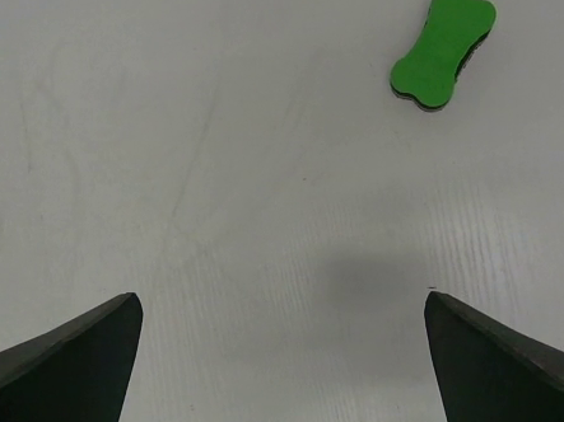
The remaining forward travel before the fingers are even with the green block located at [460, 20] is 0.220 m.
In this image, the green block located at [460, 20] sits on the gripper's right.
